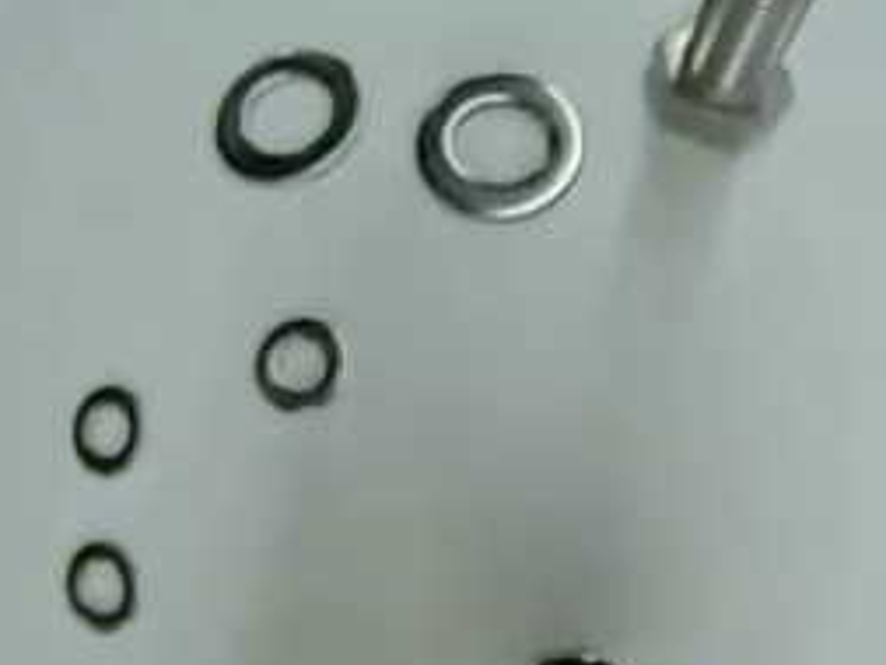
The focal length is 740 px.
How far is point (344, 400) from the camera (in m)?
0.142
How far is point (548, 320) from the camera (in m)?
0.147
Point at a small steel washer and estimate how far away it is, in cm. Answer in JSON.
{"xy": [499, 201], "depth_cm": 15.2}
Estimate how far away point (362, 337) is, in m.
0.145
